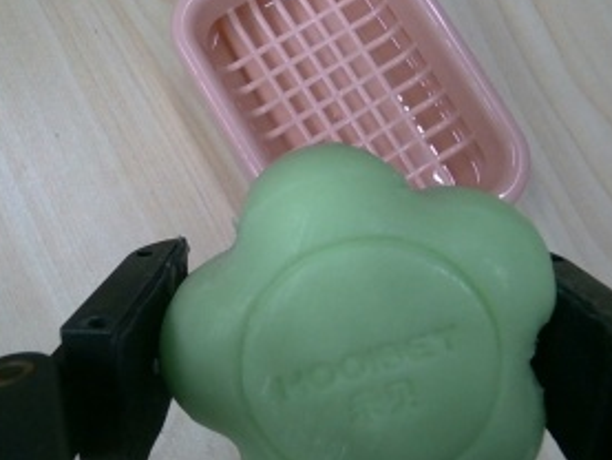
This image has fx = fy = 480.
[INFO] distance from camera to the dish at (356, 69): 7.1 inches
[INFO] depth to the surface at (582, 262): 7.6 inches
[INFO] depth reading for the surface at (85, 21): 7.7 inches
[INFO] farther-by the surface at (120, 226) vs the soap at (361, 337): 4.9 inches
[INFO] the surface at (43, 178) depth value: 7.5 inches
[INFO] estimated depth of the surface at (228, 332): 2.6 inches
